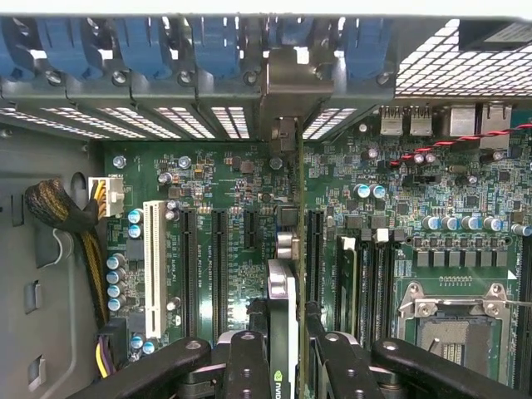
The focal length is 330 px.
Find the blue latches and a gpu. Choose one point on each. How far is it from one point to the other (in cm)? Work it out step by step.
Blue latches: at (141, 41), depth ≈ 8.5 cm
Gpu: at (283, 307), depth ≈ 13.1 cm
Offset in the image plane ≈ 9.3 cm
Depth offset = 13.1 − 8.5 = 4.6 cm
Total distance = √(offset in the image plane² + depth offset²) = √(9.3² + 4.6²) = 10.4 cm
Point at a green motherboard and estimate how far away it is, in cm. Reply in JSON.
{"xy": [241, 249], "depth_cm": 21.4}
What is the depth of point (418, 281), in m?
0.216
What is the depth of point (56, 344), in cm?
17.3
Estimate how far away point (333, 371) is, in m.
0.085
